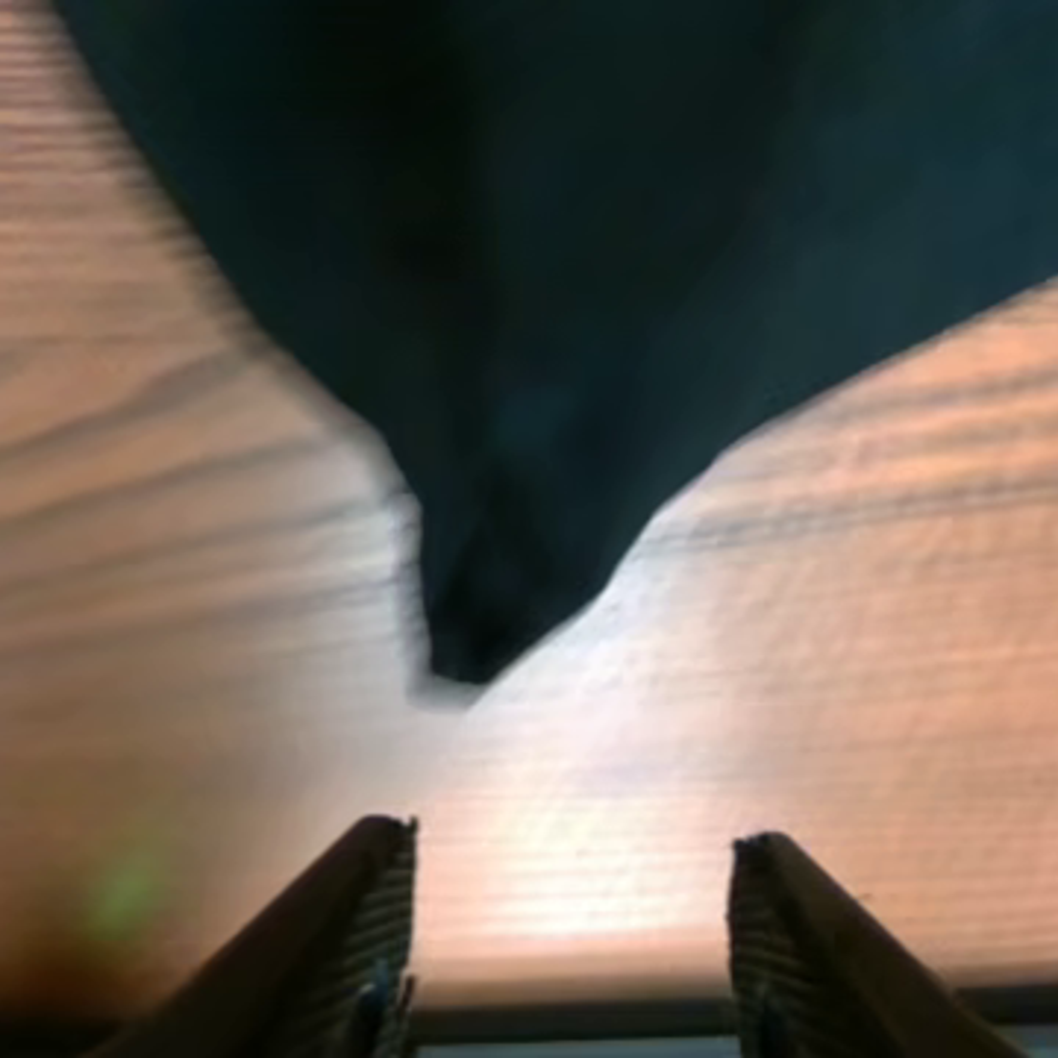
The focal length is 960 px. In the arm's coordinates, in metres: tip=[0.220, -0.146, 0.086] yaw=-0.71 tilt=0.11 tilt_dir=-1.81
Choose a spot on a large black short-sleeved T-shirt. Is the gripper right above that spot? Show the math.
Large black short-sleeved T-shirt: pixel (606, 239)
Where the gripper would land: (552, 437)
Error right in the picture ≈ 0.009 m
Error up in the picture ≈ 0.037 m
Picture right, in the arm's axes = (cos(yaw), sin(yaw)) = (cos(-0.71), sin(-0.71)) = (0.758, -0.652)
Picture up, in the arm's axes = (-sin(yaw), cos(yaw)) = (0.652, 0.758)
Move = error right · picture right + error up · picture up = 0.009 · (0.758, -0.652) + 0.037 · (0.652, 0.758) = (0.031, 0.022) m
Goal = tip + move = (0.220, -0.146) + (0.031, 0.022) = (0.251, -0.124) m
Distance to move = √(0.031² + 0.022²) = 0.038 m
Lined up (within 0.02 m)? 0.038 ≥ 0.02, so no
